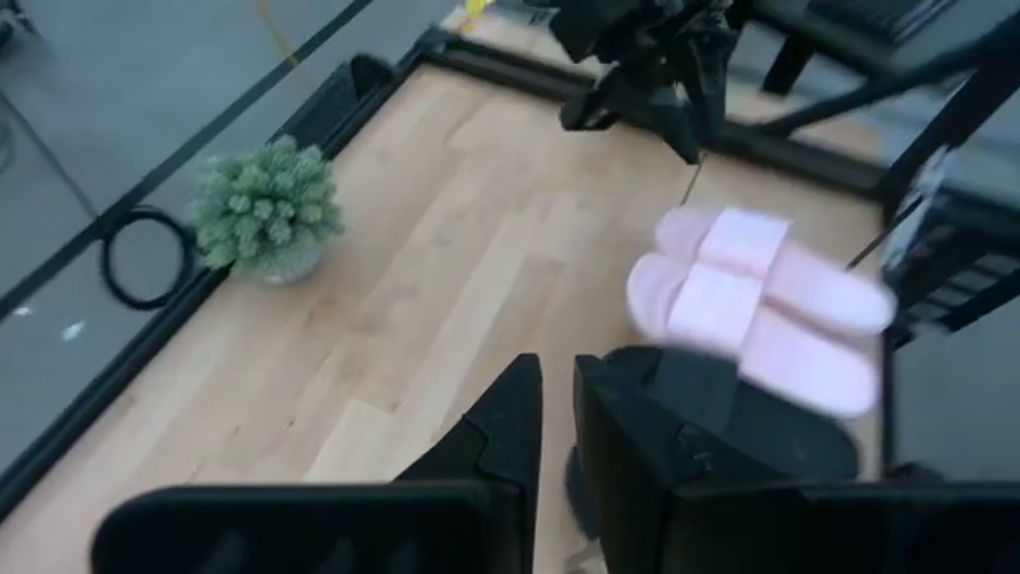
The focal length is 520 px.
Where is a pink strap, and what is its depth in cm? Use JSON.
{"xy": [745, 238], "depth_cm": 54.3}
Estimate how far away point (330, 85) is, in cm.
122.2
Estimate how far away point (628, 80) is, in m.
0.388
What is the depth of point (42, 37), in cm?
218.1
